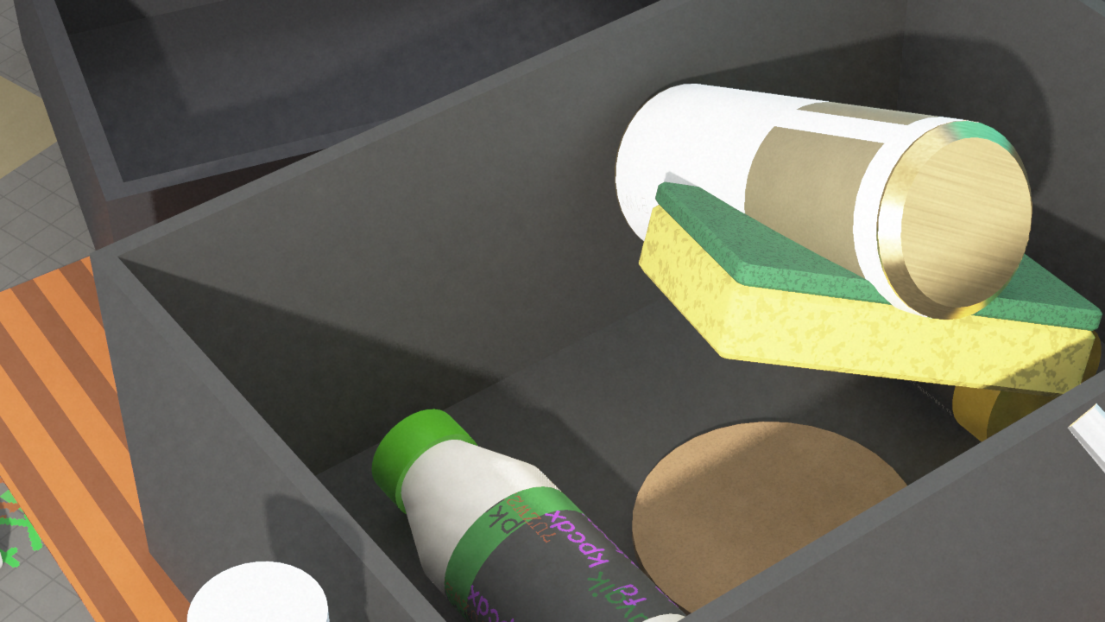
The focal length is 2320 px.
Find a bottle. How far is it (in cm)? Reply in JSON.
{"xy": [506, 533], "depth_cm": 64.3}
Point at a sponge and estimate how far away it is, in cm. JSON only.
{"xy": [845, 314], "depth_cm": 61.2}
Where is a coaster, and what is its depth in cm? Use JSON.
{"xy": [748, 504], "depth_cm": 70.3}
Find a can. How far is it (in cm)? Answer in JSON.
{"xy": [844, 187], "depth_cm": 61.1}
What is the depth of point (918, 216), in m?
0.600
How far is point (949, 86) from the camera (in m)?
0.770
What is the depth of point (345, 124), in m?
0.852
